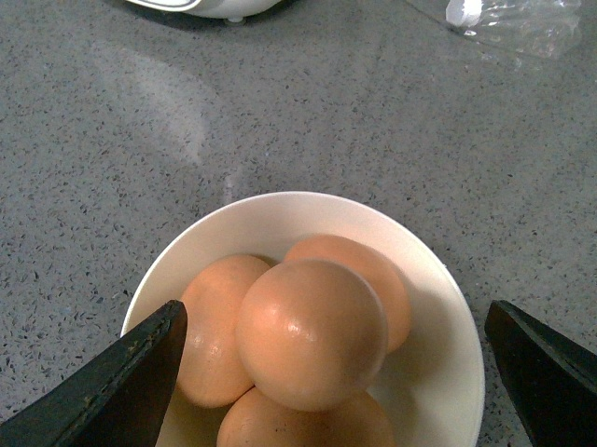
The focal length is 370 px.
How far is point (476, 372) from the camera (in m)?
0.119
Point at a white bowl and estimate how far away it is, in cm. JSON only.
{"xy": [427, 386], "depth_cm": 13.4}
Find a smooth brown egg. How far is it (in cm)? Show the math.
Location: (215, 379)
Endpoints: (207, 407), (229, 256)
Size in pixels = sqrt((229 - 207)^2 + (407 - 256)^2) = 153 px
Physical size ≈ 5.3 cm
Distance from the camera = focal length * physical size / size in pixels = 370 * 5.3 / 153 = 12.8 cm
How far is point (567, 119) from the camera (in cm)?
26.9
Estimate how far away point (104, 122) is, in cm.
23.2
